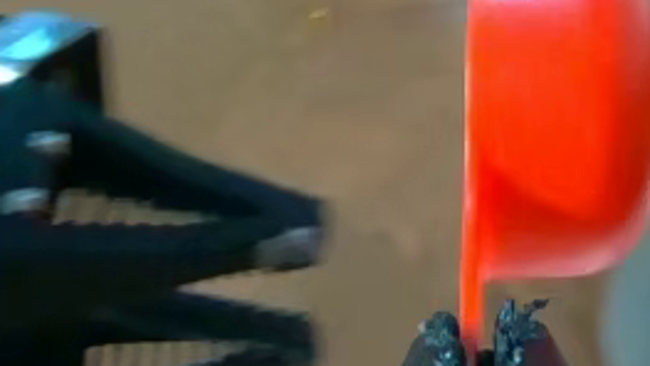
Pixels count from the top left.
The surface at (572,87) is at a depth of 9.1 cm.
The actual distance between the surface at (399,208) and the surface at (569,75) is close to 49.6 cm.
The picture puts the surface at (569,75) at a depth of 9.1 cm.
